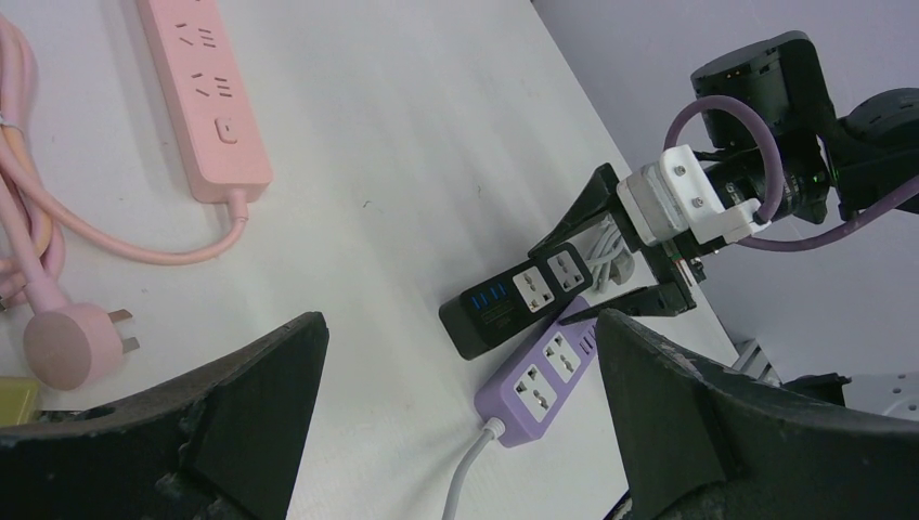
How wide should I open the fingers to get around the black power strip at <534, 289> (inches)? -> The black power strip at <534, 289> measures 1.9 inches across.
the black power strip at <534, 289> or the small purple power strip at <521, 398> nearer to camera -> Comparing the black power strip at <534, 289> with the small purple power strip at <521, 398>, the nearer to the camera is the small purple power strip.
